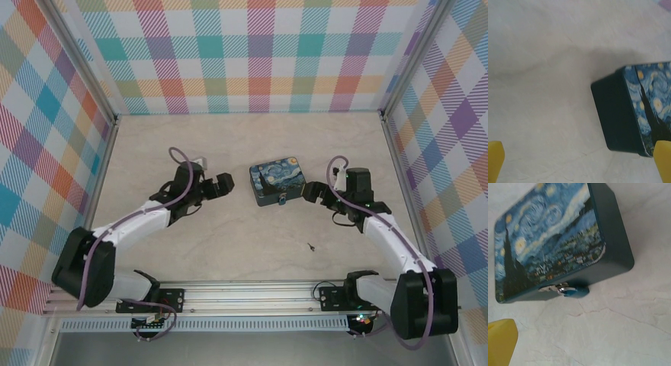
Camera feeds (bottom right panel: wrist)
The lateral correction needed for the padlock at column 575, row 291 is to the left.
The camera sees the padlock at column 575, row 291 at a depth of 21.4 centimetres.
